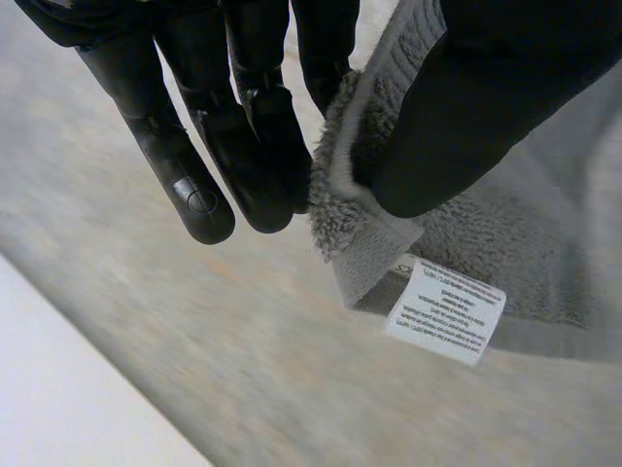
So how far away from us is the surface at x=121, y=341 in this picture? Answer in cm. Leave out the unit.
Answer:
59.6
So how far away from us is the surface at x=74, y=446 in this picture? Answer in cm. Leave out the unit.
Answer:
49.1
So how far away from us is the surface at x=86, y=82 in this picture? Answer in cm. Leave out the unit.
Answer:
70.4
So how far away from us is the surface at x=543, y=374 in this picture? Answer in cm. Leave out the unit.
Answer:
45.5
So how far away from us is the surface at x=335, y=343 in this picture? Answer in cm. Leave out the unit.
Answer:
51.8
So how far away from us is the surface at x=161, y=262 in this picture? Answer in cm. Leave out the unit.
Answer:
60.2
